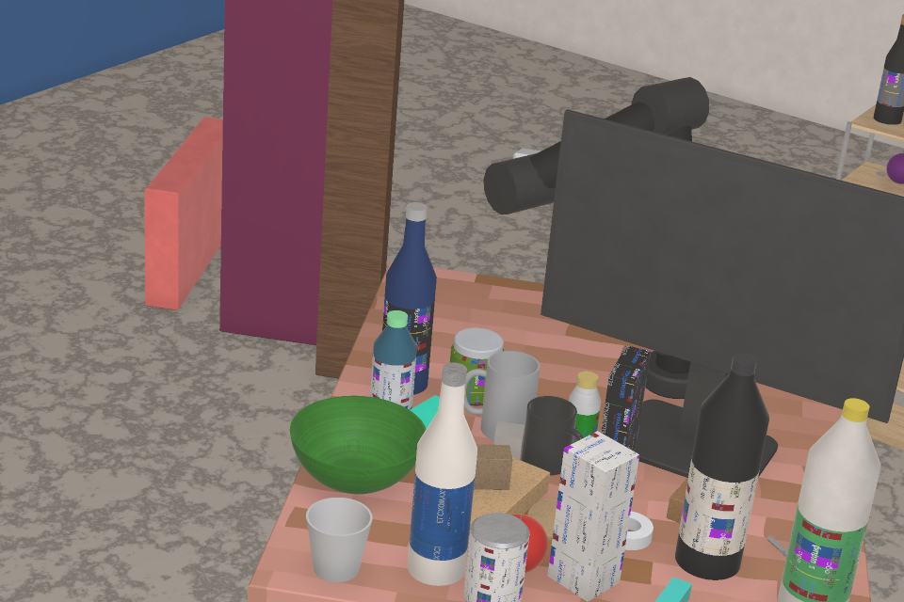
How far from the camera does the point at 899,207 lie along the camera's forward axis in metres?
2.187

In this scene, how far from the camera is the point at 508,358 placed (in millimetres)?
2473

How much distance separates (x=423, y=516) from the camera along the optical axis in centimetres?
210.2

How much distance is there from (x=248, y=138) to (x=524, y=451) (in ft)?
5.153

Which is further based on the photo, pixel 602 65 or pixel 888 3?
pixel 602 65

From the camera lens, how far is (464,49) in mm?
5925

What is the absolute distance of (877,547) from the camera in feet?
11.181

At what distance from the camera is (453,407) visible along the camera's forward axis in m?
2.044

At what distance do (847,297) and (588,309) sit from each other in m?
0.394

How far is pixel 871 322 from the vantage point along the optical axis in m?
2.268

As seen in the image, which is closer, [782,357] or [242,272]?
[782,357]

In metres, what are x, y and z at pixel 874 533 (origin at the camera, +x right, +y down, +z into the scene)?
(0.874, 0.482, 3.452)

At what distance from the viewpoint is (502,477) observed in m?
2.275

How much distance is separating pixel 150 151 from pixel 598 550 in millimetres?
3089

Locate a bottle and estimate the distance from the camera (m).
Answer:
[832,512], 2.038 m

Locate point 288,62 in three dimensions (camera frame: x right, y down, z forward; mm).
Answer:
(-357, -521, 3645)

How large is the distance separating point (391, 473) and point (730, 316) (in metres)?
0.534

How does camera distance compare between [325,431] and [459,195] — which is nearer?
[325,431]
